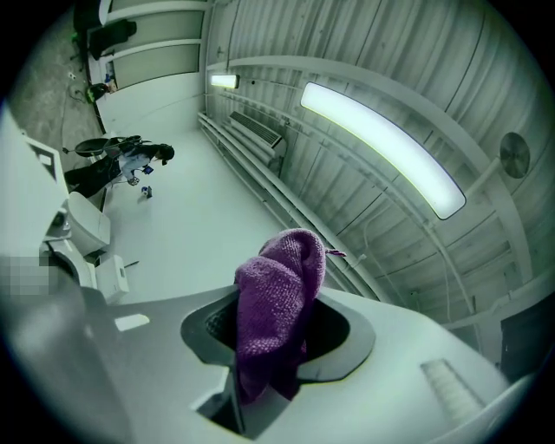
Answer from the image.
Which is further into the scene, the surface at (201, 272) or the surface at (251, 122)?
The surface at (251, 122)

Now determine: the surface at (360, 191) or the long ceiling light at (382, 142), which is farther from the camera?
The surface at (360, 191)

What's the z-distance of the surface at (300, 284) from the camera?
~0.2 feet

